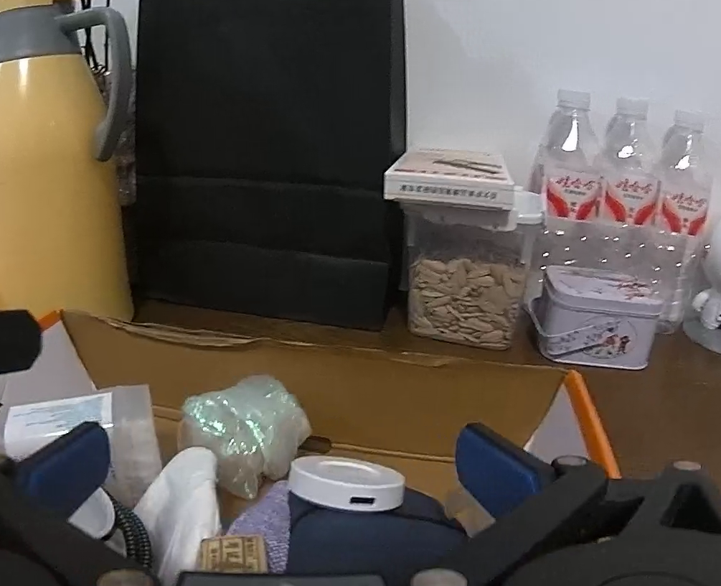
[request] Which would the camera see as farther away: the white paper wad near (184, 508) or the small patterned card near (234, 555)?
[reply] The white paper wad is the farther one.
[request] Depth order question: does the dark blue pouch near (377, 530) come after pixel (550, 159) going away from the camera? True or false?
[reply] False.
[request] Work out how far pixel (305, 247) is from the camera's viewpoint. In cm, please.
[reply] It's roughly 46.5 cm from the lens.
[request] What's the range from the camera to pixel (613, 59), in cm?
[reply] 45.3 cm or so.
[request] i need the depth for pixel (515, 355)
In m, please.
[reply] Its depth is about 0.441 m.
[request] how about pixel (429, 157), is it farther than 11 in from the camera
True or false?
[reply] True.
